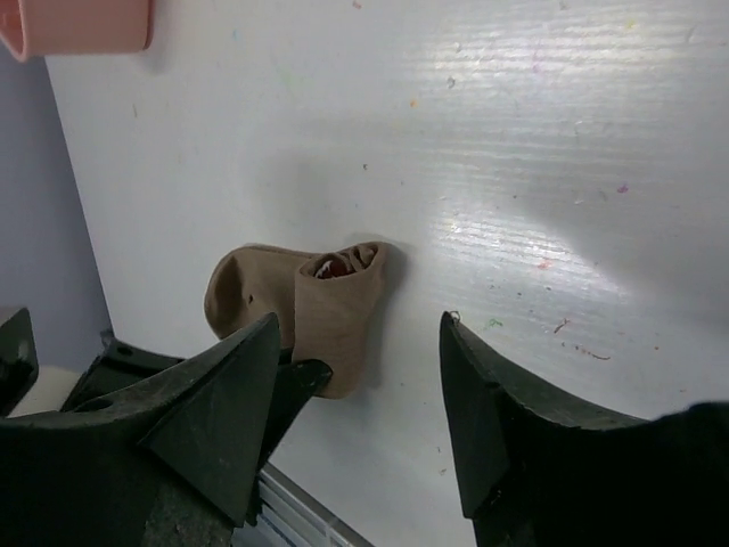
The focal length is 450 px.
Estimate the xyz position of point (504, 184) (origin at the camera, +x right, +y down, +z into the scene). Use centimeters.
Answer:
(5.5, -3.7, 18.8)

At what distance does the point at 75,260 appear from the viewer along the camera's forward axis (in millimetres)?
617

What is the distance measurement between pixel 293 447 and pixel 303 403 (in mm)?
140

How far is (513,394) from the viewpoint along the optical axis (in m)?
0.083

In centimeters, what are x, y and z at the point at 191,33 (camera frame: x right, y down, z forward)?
(-12.6, -16.5, 30.7)

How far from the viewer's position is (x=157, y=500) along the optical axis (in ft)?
0.225

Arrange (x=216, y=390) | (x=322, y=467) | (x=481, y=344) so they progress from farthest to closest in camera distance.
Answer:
(x=322, y=467), (x=481, y=344), (x=216, y=390)

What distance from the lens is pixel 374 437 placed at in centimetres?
29.7

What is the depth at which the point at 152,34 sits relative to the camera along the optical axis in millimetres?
342

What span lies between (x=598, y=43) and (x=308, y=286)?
164mm

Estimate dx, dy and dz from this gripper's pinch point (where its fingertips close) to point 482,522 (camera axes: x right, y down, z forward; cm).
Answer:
(2.7, 3.1, -6.2)

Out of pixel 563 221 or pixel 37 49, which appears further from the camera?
pixel 37 49

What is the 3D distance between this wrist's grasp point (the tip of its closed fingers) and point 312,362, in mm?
115

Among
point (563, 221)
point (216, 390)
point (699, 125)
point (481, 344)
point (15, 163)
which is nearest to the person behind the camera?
point (216, 390)

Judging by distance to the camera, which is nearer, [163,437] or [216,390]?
[163,437]

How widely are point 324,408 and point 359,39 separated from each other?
24.2 centimetres

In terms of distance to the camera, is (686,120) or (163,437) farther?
(686,120)

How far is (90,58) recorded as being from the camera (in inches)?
17.01

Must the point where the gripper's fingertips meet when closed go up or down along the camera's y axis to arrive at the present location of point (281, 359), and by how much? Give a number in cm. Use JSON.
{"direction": "down", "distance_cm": 3.3}

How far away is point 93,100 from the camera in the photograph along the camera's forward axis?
0.456m

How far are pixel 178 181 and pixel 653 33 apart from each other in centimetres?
35.2

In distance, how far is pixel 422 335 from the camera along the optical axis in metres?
0.243

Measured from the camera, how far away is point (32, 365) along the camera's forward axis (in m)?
0.228

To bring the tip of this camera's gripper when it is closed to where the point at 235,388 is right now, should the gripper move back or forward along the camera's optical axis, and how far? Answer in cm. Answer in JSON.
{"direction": "back", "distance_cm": 4.6}

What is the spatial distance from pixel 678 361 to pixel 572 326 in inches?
1.51

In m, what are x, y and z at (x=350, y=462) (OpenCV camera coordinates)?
(-0.017, 0.139, 0.325)

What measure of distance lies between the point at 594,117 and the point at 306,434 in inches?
11.82
